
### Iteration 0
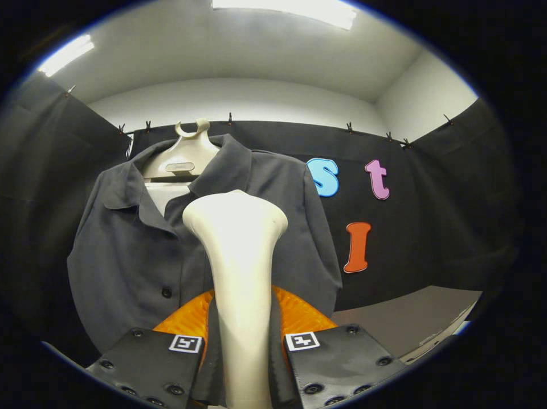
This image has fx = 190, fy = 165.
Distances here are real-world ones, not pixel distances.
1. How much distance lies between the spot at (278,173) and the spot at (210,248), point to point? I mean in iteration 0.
about 19.5 centimeters
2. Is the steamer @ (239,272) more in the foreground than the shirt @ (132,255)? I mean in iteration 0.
yep

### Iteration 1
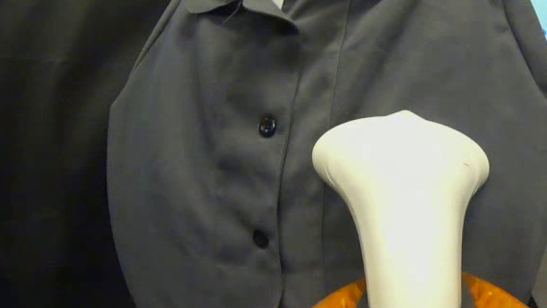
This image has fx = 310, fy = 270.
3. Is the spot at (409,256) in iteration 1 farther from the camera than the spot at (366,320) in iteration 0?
nope
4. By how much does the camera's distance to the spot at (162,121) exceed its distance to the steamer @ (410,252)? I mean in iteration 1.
about 20.4 centimeters
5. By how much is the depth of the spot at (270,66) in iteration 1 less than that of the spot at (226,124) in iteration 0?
85.0 centimeters
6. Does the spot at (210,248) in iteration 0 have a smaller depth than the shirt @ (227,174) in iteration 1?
yep
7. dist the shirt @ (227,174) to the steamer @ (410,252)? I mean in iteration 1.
about 18.5 centimeters
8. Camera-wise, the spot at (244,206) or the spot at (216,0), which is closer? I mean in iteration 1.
the spot at (244,206)
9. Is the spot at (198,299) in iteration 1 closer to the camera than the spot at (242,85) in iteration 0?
yep
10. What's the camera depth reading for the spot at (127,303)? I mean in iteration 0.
about 17.0 centimeters
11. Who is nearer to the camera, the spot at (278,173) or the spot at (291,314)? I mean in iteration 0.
the spot at (291,314)
